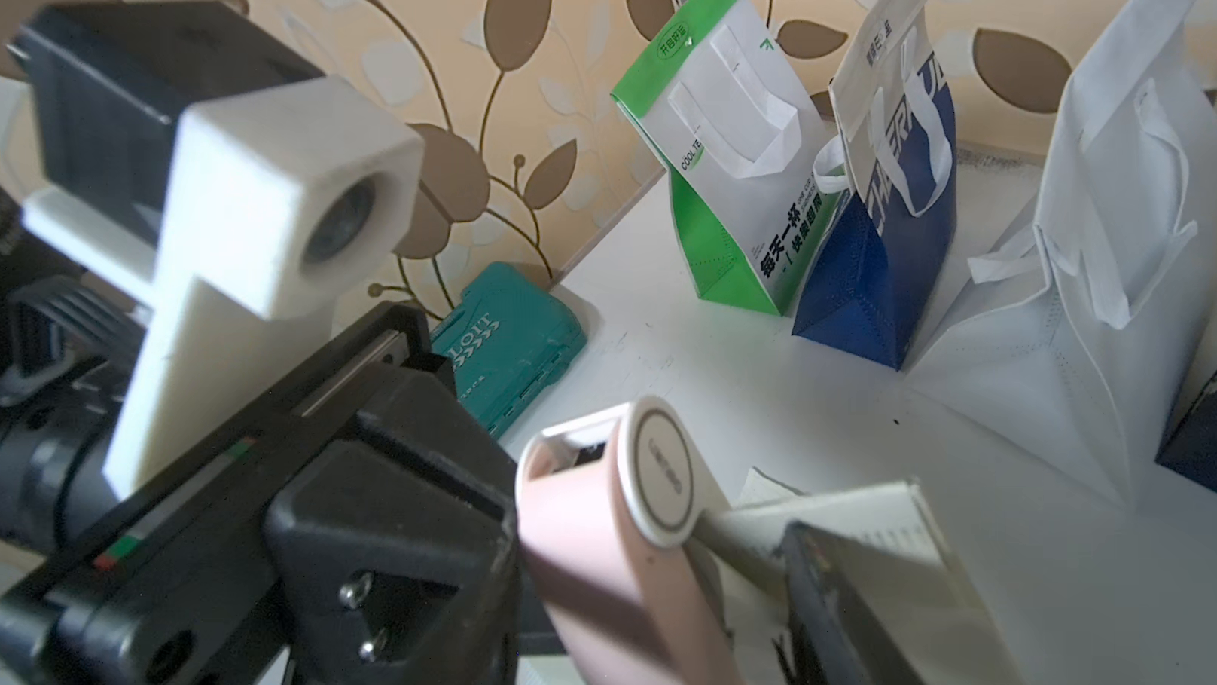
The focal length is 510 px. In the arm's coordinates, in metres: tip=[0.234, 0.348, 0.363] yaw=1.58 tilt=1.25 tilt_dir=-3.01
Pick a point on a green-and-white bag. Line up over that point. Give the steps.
Green-and-white bag: pixel (711, 94)
Spot straight below the gripper: (648, 567)
Error right in the picture ≈ 0.010 m
Error up in the picture ≈ 0.407 m
Picture right, in the arm's axes = (cos(yaw), sin(yaw)) = (cos(1.58), sin(1.58)) = (-0.009, 1.000)
Picture up, in the arm's axes = (-sin(yaw), cos(yaw)) = (-1.000, -0.009)
Move = error right × picture right + error up × picture up = 0.010 × (-0.009, 1.000) + 0.407 × (-1.000, -0.009) = (-0.407, 0.006) m
New position = tip + move = (0.234, 0.348) + (-0.407, 0.006) = (-0.173, 0.354) m
Length of the move = √((-0.407)² + 0.006²) = 0.407 m
Lined up to begin with (within 0.02 m)? 0.407 ≥ 0.02, so no
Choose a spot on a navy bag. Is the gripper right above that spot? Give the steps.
Navy bag: pixel (882, 255)
Spot straight below the gripper: (648, 567)
Error right in the picture ≈ 0.110 m
Error up in the picture ≈ 0.255 m
Picture right, in the arm's axes = (cos(yaw), sin(yaw)) = (cos(1.58), sin(1.58)) = (-0.009, 1.000)
Picture up, in the arm's axes = (-sin(yaw), cos(yaw)) = (-1.000, -0.009)
Move = error right × picture right + error up × picture up = 0.110 × (-0.009, 1.000) + 0.255 × (-1.000, -0.009) = (-0.256, 0.108) m
New position = tip + move = (0.234, 0.348) + (-0.256, 0.108) = (-0.022, 0.456) m
Length of the move = √((-0.256)² + 0.108²) = 0.278 m
Lined up (within 0.02 m)? 0.278 ≥ 0.02, so no
